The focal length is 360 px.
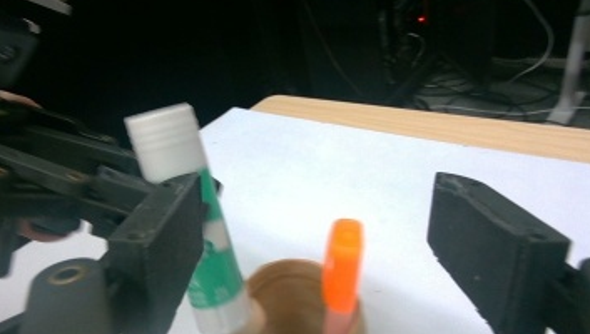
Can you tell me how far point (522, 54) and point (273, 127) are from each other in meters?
1.679

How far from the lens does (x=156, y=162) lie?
0.131m

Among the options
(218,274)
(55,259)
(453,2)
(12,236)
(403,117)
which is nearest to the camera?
(12,236)

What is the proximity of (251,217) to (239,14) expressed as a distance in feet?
4.111

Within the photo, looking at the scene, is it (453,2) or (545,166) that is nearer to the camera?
(545,166)

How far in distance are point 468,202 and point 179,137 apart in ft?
0.319

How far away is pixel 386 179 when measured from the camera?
389 mm

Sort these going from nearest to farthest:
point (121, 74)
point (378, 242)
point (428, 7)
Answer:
1. point (378, 242)
2. point (121, 74)
3. point (428, 7)

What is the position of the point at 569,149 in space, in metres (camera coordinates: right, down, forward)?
(0.286, -0.018, 0.386)

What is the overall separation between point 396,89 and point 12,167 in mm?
1708

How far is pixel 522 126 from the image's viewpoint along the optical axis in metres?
0.440

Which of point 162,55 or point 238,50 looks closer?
point 162,55

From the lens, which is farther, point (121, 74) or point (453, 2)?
point (453, 2)

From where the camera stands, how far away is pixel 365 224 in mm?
341

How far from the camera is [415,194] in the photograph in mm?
359

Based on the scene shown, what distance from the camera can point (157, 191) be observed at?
94 mm

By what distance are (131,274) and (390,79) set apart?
5.782ft

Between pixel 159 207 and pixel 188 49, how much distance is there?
1350 millimetres

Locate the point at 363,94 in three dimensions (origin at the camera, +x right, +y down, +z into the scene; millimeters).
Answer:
(298, -317, 1602)

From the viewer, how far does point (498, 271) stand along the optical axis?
0.071 m

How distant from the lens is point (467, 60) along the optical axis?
1.598 m

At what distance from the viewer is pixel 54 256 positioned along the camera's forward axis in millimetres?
409

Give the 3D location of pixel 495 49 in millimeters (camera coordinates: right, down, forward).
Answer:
(961, -565, 1777)
